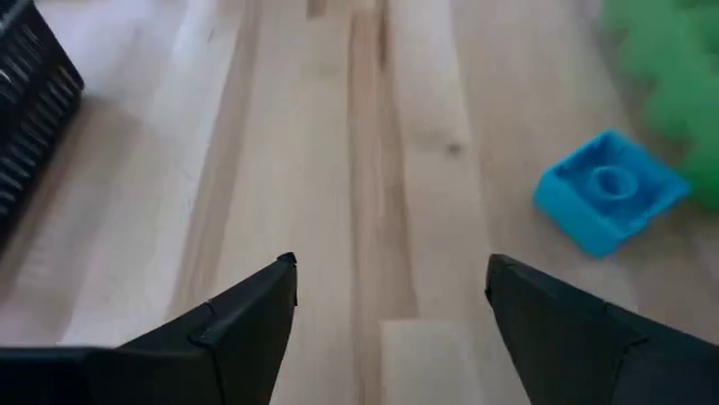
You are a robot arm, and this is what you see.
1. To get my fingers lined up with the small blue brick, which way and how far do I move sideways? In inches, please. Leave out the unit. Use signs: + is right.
3
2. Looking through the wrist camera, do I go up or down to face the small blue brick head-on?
up
